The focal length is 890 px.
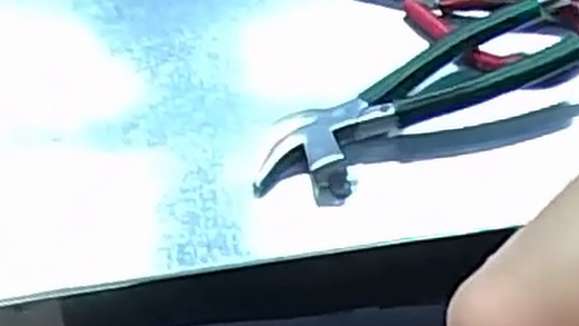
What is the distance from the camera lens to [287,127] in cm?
46.5

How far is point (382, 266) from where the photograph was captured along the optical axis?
1.404 ft

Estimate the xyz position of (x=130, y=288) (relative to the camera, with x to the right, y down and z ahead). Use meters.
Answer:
(-0.074, 0.059, 0.424)

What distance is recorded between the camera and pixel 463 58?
484mm

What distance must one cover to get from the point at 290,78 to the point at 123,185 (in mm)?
107

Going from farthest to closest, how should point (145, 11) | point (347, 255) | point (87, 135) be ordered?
point (145, 11) → point (87, 135) → point (347, 255)

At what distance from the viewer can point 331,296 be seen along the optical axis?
44.1 centimetres

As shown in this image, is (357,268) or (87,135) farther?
(87,135)

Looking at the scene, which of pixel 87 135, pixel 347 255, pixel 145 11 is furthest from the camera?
pixel 145 11

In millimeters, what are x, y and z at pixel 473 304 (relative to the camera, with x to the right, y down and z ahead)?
(46, 35, 219)

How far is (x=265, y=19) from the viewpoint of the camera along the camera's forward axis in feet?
1.71

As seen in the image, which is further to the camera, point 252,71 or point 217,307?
point 252,71

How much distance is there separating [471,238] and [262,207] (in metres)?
0.10

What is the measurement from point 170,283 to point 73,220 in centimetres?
6.3

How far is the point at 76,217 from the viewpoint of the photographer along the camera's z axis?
0.45 metres

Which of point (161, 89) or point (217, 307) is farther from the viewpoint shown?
point (161, 89)

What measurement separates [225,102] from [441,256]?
0.487ft

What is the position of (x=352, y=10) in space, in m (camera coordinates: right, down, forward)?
(0.037, -0.090, 0.521)

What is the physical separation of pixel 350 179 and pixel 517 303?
232 millimetres

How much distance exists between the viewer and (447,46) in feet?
1.54

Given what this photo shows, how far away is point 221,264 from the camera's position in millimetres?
424

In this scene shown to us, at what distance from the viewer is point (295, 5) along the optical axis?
0.53 metres

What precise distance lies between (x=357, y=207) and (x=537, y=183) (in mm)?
90
